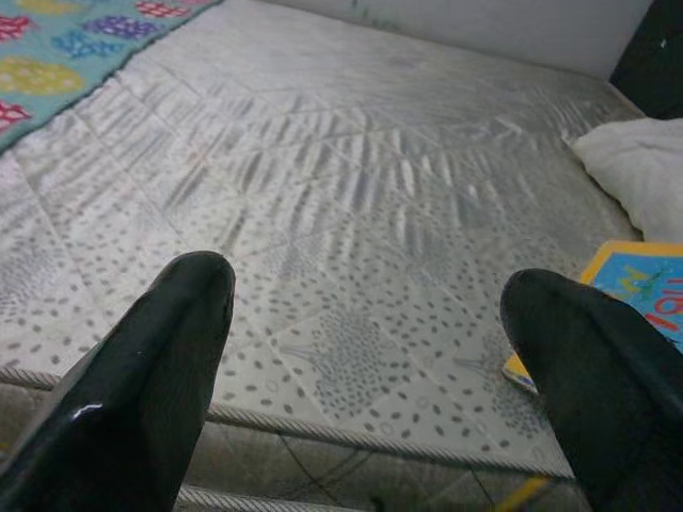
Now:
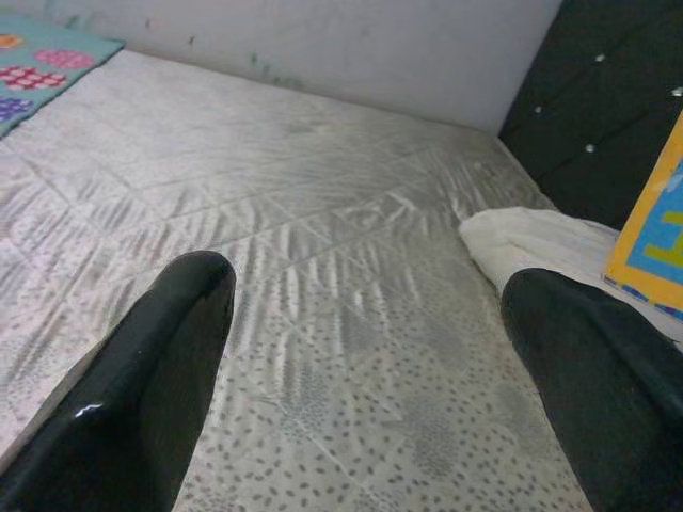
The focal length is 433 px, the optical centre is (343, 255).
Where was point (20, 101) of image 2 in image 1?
[154, 25]
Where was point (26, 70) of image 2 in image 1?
[157, 4]
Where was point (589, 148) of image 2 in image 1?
out of view
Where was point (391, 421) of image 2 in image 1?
hidden
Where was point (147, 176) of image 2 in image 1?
[266, 83]
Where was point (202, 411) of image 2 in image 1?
on the gripper
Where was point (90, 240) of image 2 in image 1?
[221, 122]
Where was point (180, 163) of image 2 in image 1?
[294, 77]
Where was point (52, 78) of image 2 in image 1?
[178, 11]
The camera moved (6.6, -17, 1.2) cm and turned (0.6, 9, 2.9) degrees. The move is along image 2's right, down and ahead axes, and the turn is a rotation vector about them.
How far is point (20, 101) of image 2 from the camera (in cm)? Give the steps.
Match in image 1: (154, 25)
Lens distortion: small
Without the rotation = (154, 25) rotated by (-0.6, -9, -2.9) degrees = (55, 23)
Disparity in y = 23 - 101 = -78 px
Pixels from centre = 23 - 255 = -232 px
Depth = (focal length × move down - pixels from centre × move ahead) / disparity = (433 × (-17) - (-232) × 1.2) / (-78) = (-7361 - (-278.4)) / (-78) = -7082.6 / (-78) = 90.8 cm
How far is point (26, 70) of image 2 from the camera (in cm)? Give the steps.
Match in image 1: (157, 4)
Lens distortion: small
Without the rotation = (157, 4) rotated by (-0.6, -9, -2.9) degrees = (57, 0)
Disparity in y = 0 - 70 = -70 px
Pixels from centre = 0 - 255 = -255 px
Depth = (focal length × move down - pixels from centre × move ahead) / disparity = (433 × (-17) - (-255) × 1.2) / (-70) = (-7361 - (-306)) / (-70) = -7055 / (-70) = 100.8 cm
